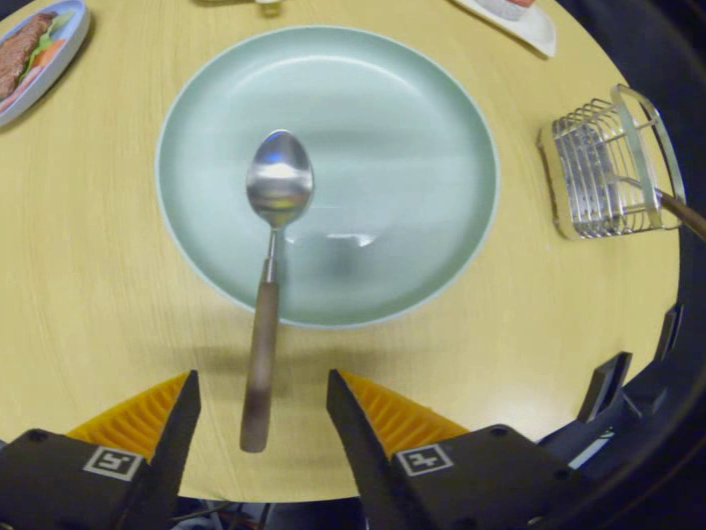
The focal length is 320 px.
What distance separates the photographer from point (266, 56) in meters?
0.17

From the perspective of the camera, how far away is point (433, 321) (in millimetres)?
197

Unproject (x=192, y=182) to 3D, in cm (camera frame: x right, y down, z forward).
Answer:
(-9.3, -5.6, 16.6)

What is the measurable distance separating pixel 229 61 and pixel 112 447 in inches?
9.36

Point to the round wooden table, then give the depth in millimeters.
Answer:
[42, 273], 161 millimeters

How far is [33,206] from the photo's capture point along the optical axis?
158mm

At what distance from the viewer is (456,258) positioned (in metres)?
0.18

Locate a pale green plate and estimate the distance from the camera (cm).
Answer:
(381,172), 19.0 cm

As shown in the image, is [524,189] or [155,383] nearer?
[155,383]

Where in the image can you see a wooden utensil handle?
(699, 227)

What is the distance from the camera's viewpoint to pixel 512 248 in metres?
0.20

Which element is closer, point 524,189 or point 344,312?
point 344,312

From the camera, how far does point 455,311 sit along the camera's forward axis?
0.20 meters

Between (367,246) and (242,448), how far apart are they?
0.14 metres

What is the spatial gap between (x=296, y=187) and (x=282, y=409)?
0.521 feet

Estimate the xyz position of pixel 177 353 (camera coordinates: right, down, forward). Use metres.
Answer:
(-0.108, 0.069, 0.177)

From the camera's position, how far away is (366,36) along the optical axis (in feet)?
0.54

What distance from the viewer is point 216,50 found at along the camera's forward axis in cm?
17.9

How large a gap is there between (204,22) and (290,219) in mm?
225

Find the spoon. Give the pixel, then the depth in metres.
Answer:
(278, 182), 0.172 metres

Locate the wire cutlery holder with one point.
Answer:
(596, 167)
